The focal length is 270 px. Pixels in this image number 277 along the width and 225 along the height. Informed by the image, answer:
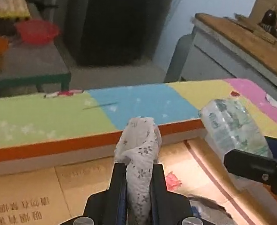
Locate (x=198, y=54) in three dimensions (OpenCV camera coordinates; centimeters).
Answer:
(27.9, -26.8, 119.8)

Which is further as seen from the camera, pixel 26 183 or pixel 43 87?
pixel 43 87

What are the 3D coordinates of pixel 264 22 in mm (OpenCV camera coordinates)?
(709, -496, 1313)

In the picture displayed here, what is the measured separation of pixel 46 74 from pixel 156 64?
158.7 centimetres

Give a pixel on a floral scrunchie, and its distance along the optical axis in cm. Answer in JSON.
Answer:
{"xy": [141, 152], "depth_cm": 11.9}

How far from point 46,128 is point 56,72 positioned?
66.9 centimetres

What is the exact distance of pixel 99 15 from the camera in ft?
5.871

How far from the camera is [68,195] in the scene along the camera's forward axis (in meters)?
0.208

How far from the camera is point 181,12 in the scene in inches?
78.04

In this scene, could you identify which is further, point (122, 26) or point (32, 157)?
point (122, 26)

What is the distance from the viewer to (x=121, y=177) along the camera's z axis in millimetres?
106

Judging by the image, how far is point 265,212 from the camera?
0.787 ft

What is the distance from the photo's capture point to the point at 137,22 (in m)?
2.006

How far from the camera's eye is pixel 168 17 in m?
2.116

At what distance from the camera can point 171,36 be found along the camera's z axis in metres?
2.134

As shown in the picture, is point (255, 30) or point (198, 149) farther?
point (255, 30)

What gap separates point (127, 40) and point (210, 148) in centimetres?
187.9

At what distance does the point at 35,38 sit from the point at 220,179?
0.960 meters
